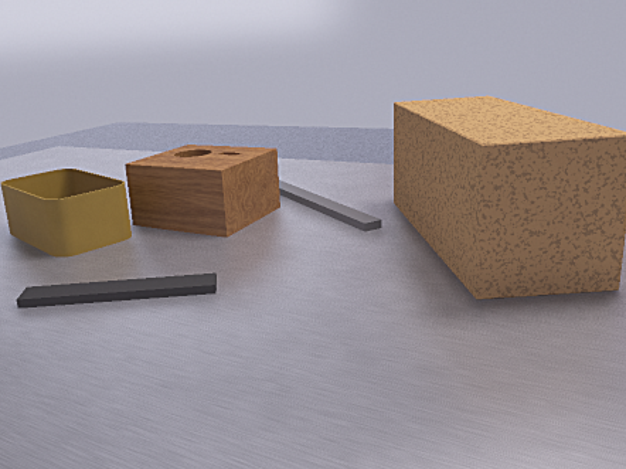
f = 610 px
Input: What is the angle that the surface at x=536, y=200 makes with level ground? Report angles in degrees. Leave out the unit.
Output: 90
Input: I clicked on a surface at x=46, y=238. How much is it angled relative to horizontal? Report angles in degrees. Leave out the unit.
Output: 90
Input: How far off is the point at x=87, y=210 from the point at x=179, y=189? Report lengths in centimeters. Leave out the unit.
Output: 7.5
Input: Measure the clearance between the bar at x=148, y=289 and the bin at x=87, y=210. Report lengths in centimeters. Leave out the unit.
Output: 7.1
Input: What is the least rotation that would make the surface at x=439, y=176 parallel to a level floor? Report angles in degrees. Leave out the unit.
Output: 90
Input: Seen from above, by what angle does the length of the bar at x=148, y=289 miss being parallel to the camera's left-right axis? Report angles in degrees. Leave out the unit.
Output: 7
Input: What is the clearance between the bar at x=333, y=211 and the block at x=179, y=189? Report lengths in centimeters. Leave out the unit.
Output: 2.1
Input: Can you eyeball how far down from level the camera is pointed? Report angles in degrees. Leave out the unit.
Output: 19
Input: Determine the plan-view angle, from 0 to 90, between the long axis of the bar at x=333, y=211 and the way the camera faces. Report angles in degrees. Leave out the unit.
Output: 30
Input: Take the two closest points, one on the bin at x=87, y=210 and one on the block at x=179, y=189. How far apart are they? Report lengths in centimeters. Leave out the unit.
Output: 1.4
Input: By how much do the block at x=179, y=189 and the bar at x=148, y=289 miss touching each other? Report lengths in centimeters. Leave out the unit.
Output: 8.9
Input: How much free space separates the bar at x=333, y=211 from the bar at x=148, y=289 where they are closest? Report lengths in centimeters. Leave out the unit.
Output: 13.9
